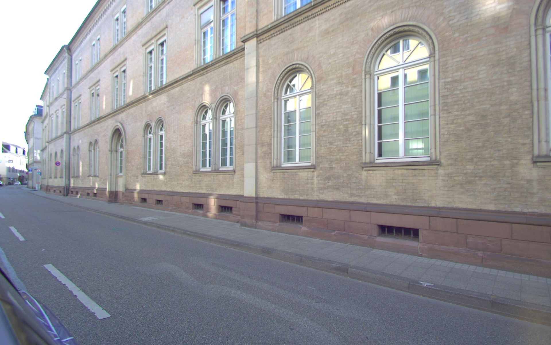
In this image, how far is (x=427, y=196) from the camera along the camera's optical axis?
18.1ft

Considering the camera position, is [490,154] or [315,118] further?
[315,118]

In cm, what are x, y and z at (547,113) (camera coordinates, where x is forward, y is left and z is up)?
(441, -425, 87)

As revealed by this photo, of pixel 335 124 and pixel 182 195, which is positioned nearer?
pixel 335 124

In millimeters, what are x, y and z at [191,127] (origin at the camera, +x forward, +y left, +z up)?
(12246, 3414, 1817)

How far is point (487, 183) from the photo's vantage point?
16.1 ft

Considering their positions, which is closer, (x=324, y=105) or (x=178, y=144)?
(x=324, y=105)

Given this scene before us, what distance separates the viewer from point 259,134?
8830 mm

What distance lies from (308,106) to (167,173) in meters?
8.52

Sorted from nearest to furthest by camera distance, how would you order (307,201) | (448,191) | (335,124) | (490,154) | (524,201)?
1. (524,201)
2. (490,154)
3. (448,191)
4. (335,124)
5. (307,201)

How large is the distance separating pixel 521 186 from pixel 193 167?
10.4 meters

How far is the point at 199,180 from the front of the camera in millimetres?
11657

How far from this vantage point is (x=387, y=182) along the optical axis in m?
6.11

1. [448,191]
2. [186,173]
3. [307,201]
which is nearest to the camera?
[448,191]

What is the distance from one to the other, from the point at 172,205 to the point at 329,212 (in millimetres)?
8492

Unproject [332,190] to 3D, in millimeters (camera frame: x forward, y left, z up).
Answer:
(7006, -1503, -448)

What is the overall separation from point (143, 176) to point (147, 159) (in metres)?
0.95

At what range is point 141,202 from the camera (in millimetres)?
15657

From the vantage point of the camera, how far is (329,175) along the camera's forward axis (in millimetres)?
7083

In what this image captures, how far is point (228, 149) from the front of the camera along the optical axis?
10742 mm

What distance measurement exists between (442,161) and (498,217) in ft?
4.08

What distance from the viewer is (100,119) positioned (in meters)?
20.8

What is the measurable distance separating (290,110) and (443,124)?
4522mm
